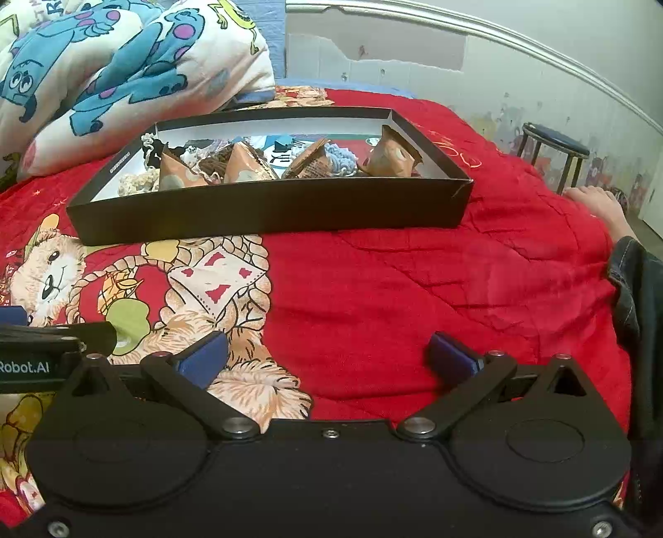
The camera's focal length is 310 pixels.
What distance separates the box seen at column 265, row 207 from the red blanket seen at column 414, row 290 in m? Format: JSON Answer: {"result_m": 0.110}
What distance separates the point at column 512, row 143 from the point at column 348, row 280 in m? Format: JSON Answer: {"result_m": 1.480}
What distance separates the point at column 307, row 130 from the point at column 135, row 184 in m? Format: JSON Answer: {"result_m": 0.219}
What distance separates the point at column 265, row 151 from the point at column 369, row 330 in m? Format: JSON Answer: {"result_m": 0.245}
